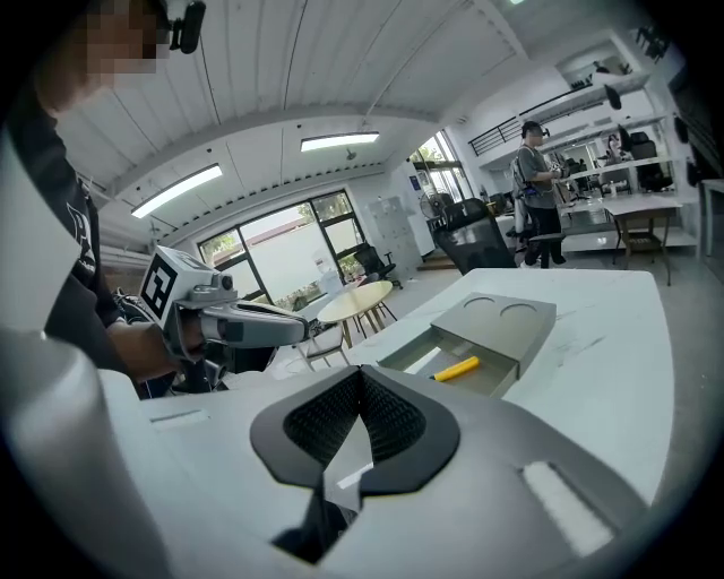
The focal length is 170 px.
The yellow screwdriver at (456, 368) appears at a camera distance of 0.29 m.
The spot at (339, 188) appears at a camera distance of 3.70 m.
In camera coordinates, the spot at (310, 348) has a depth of 1.46 m.
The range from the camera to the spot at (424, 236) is 3.97 m.
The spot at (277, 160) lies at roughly 2.17 m from the camera.
